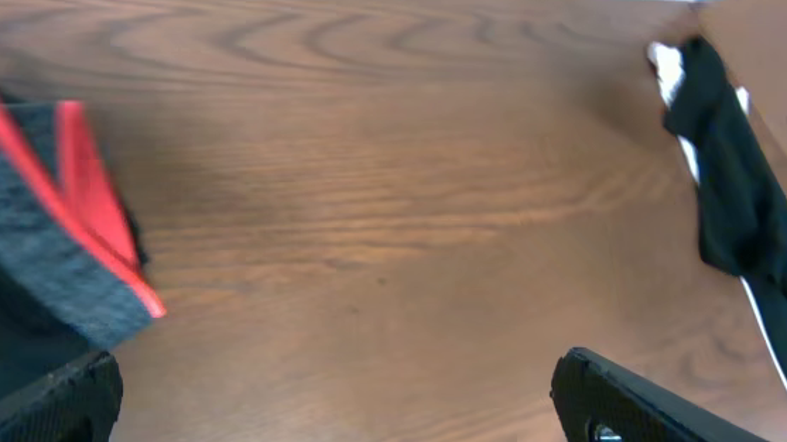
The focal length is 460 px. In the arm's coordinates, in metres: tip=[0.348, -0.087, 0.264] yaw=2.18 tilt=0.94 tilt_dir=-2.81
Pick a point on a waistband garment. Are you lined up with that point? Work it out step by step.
Waistband garment: at (12, 240)
Going straight down, the gripper lands at: (200, 407)
Gap right in the picture ≈ -0.115 m
Gap up in the picture ≈ 0.075 m
Picture right, in the arm's axes = (cos(yaw), sin(yaw)) = (cos(2.18), sin(2.18)) = (-0.572, 0.820)
Picture up, in the arm's axes = (-sin(yaw), cos(yaw)) = (-0.820, -0.572)
Move = gap right · picture right + gap up · picture up = -0.115 · (-0.572, 0.820) + 0.075 · (-0.820, -0.572) = (0.004, -0.137) m
Goal = tip + move = (0.348, -0.087) + (0.004, -0.137) = (0.352, -0.224) m
Length of the move = √(0.004² + (-0.137)²) = 0.137 m
Lined up (within 0.02 m)? 0.137 ≥ 0.02, so no
